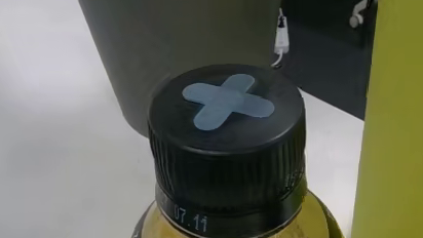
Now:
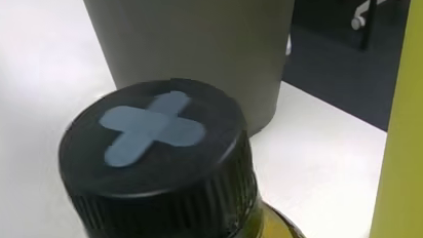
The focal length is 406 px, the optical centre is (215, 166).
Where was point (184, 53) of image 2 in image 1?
[177, 52]
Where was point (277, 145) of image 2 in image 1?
hidden
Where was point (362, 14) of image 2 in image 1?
[360, 12]
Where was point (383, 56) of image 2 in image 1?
hidden
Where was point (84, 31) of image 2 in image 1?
[82, 30]
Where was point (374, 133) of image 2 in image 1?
[364, 129]
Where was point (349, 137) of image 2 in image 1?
[340, 133]
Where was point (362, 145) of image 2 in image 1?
[353, 140]
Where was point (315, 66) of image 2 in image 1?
[313, 64]
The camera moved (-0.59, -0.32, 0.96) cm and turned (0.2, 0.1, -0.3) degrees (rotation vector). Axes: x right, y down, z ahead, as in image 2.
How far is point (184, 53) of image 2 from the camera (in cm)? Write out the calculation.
In image 1: (177, 52)
Lens distortion: small
Corrected for the turn = (177, 52) rotated by (-0.2, -0.1, 0.3) degrees = (177, 53)
Disparity in x = 177 - 184 = -7 px, too small to triangulate
Estimated depth ≈ 29.4 cm
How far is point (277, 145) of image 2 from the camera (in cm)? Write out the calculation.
In image 1: hidden, so can't triangulate
Estimated depth ≈ 37.4 cm
